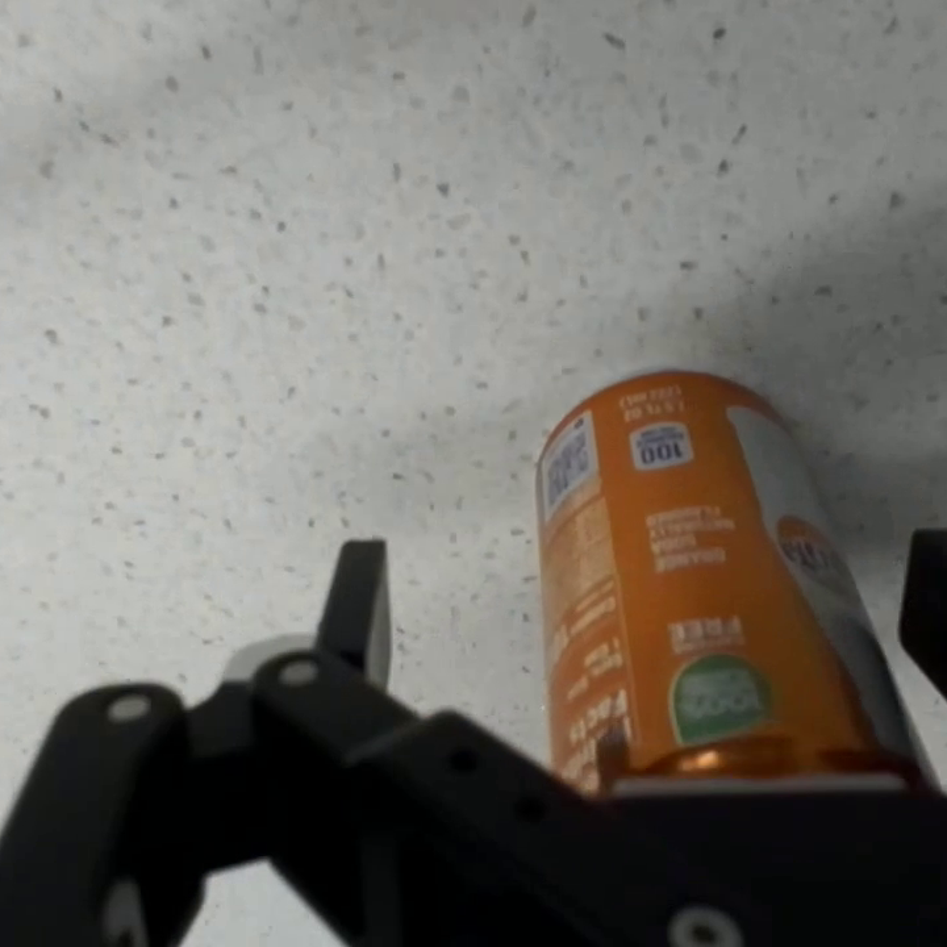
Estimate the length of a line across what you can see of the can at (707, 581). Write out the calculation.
Actual size ≈ 5.3 cm
Opposite edges: (543, 590), (851, 574)
Apparent size = sqrt((851 - 543)^2 + (590 - 574)^2) = 308 px
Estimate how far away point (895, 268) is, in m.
0.187
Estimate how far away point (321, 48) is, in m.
0.165
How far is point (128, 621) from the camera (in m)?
0.251
